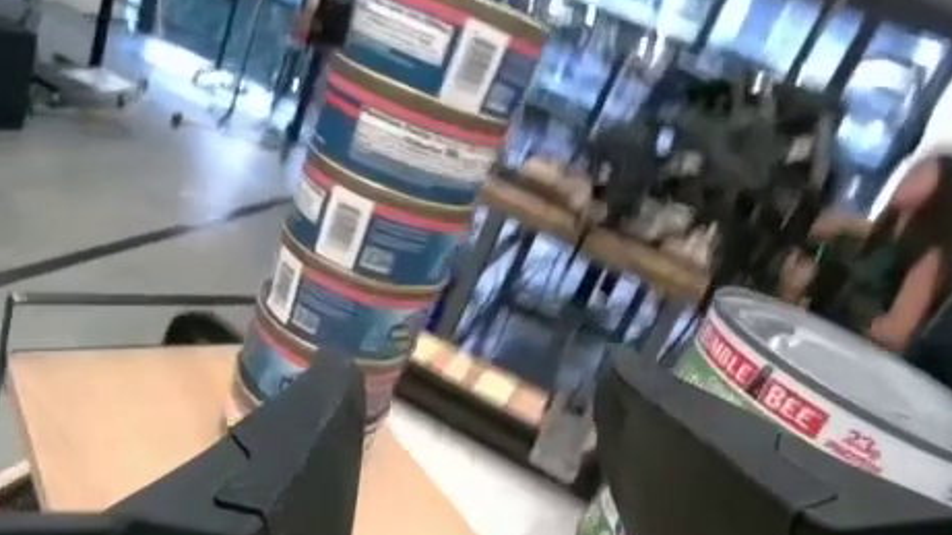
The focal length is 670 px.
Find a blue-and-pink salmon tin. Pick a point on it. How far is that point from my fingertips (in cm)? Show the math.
Where the fingertips would meet: at (477, 383), depth ≈ 11.0 cm
Blue-and-pink salmon tin: at (438, 36), depth ≈ 25.5 cm
Ahead = object depth - fingertip depth = 25.5 - 11.0 = 14.5 cm
Right of the fingertips ≈ -0.1 cm
Down from the fingertips ≈ -10.7 cm
Distance = √(ahead² + right² + down²) = √(14.5² + (-0.1)² + (-10.7)²) = 18.0 cm
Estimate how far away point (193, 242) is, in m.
2.644
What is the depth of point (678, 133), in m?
0.530
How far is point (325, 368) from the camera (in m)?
0.096
